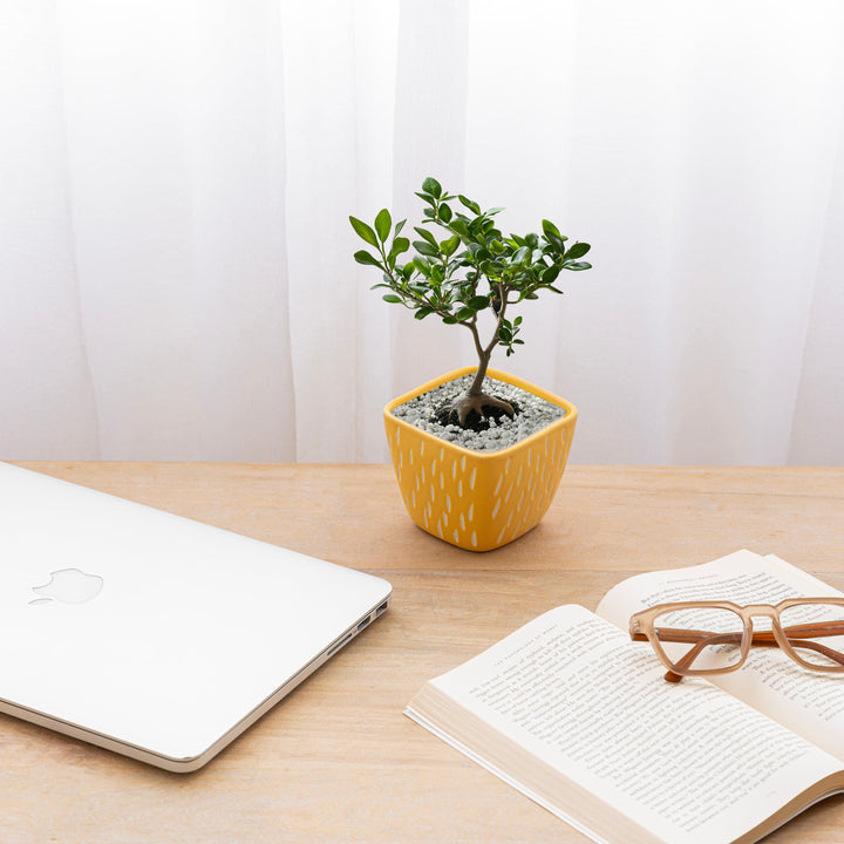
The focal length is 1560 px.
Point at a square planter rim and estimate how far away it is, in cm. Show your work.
Location: (498, 378)
Edges: (386, 406), (576, 413)
Apparent size = √((576 - 386)² + (413 - 406)²) = 190 px
True size ≈ 13.1 cm
Distance from the camera = focal length × true size / apparent size = 1560 × 13.1 / 190 = 107.6 cm
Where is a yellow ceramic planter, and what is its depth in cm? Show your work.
Location: (478, 477)
Edges: (396, 477), (563, 468)
Apparent size = √((563 - 396)² + (477 - 468)²) = 167 px
True size ≈ 10.9 cm
Distance from the camera = focal length × true size / apparent size = 1560 × 10.9 / 167 = 101.8 cm
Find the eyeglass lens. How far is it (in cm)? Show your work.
Location: (700, 638)
Edges: (654, 631), (741, 641)
Apparent size = √((741 - 654)² + (641 - 631)²) = 88 px
True size ≈ 5.1 cm
Distance from the camera = focal length × true size / apparent size = 1560 × 5.1 / 88 = 90.4 cm
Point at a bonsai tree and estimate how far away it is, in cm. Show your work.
Location: (467, 276)
Edges: (349, 217), (521, 318)
Apparent size = √((521 - 349)² + (318 - 217)²) = 199 px
True size ≈ 12.6 cm
Distance from the camera = focal length × true size / apparent size = 1560 × 12.6 / 199 = 98.8 cm
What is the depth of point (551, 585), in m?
1.01
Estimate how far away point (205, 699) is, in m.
0.87
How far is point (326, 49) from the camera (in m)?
1.25
